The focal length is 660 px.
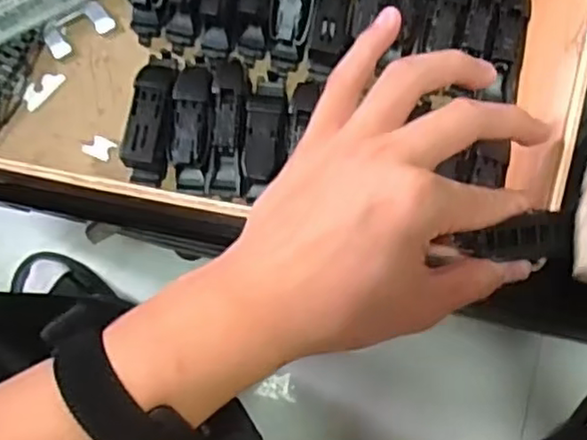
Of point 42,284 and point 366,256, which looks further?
point 42,284

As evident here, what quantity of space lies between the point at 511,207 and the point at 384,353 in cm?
56.3

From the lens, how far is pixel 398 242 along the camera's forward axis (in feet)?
0.82

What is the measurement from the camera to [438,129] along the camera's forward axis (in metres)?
0.26

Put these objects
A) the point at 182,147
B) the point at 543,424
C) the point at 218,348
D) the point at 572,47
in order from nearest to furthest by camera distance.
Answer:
the point at 218,348 → the point at 572,47 → the point at 182,147 → the point at 543,424

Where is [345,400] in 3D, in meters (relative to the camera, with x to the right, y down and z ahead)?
(0.069, 0.233, 0.818)

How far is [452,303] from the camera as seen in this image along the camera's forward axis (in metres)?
0.27

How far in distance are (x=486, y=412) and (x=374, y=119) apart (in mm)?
629

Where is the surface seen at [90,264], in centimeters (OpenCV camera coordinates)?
(-24.0, 6.0, 84.9)

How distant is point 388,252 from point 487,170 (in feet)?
0.50

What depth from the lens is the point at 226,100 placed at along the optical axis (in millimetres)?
390

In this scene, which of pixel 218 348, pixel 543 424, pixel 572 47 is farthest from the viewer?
pixel 543 424

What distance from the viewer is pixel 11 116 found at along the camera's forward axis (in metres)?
0.42

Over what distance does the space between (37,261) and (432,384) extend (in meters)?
0.50

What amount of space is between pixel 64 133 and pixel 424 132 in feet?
0.79

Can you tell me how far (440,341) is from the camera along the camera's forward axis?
31.72 inches

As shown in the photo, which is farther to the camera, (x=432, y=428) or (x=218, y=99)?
(x=432, y=428)

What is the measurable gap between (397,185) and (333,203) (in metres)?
0.03

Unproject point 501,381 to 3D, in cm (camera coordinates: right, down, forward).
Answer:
(26.5, 20.4, 78.3)

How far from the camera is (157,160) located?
0.39 metres

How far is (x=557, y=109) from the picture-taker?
314mm

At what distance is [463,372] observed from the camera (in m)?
0.80

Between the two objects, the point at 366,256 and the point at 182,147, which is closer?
the point at 366,256
